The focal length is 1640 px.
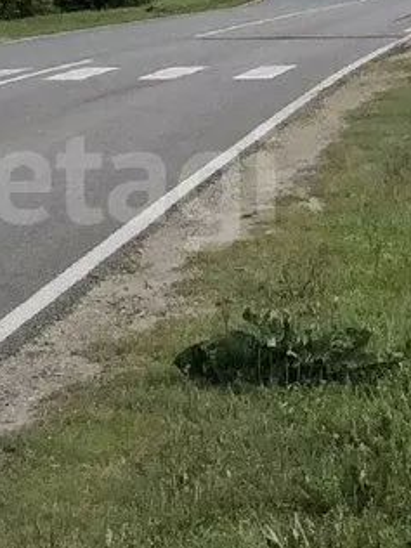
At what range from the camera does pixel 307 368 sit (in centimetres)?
640

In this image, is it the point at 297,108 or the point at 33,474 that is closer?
the point at 33,474

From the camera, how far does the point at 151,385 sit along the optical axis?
6.66 m

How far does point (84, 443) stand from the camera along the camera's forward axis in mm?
5907

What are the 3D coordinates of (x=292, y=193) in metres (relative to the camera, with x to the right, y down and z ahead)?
(0.61, -0.57, 11.64)

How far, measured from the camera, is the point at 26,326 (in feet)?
26.1

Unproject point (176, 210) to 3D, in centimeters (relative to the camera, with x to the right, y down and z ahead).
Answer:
(-20, -43, 1121)

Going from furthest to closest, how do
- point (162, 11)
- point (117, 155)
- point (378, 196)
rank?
point (162, 11) > point (117, 155) > point (378, 196)

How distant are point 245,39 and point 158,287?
21.4m

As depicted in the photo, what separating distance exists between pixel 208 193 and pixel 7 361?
4.77 meters

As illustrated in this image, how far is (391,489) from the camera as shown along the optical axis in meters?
4.88

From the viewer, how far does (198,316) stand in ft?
26.1

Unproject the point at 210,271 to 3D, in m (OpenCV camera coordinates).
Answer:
(0.03, -0.02, 9.05)

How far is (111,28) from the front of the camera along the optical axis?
3490 centimetres

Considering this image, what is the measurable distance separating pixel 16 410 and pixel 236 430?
1.20m

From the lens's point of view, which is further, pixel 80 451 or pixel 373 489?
pixel 80 451

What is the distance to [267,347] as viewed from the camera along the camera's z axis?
647 centimetres

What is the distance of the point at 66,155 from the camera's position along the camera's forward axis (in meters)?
13.9

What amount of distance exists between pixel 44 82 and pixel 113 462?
15.8 metres

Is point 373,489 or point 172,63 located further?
point 172,63

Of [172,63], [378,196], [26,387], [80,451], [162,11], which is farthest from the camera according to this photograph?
[162,11]

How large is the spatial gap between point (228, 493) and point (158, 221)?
5874 millimetres

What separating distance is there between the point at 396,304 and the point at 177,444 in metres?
2.14
